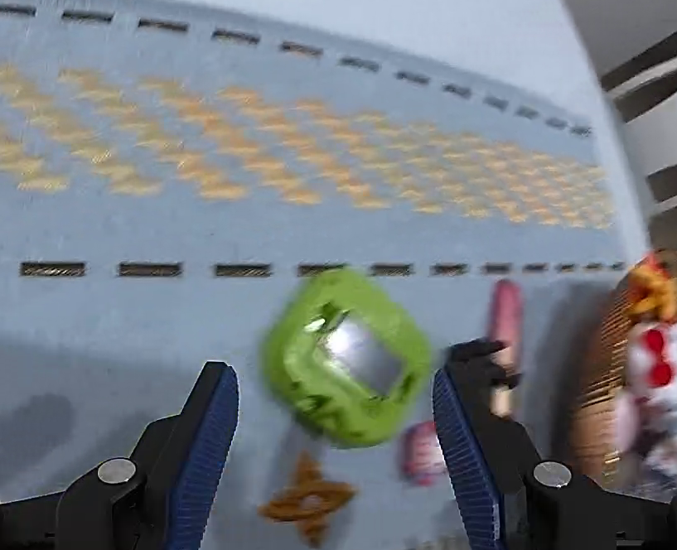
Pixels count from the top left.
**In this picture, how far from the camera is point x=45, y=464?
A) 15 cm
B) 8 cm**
A

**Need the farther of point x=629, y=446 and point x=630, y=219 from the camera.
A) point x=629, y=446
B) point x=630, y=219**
B

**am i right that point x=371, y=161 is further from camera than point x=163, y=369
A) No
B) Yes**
B

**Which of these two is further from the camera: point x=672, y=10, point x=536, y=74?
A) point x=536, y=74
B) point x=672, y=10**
B

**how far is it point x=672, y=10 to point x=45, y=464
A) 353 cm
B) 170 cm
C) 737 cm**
B

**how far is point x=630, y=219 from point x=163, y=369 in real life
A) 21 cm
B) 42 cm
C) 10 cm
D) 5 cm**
B

